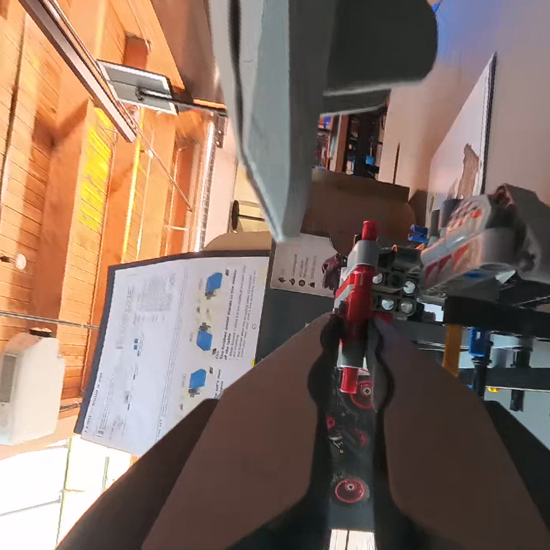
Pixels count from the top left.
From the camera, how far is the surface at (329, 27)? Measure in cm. Around 11.1 cm
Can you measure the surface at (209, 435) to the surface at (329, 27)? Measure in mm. Around 97 mm
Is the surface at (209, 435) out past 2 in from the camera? Yes
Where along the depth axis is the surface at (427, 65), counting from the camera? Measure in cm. Around 13.2 cm
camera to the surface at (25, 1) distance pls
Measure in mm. Around 3814 mm
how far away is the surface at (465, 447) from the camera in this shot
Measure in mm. Around 71 mm
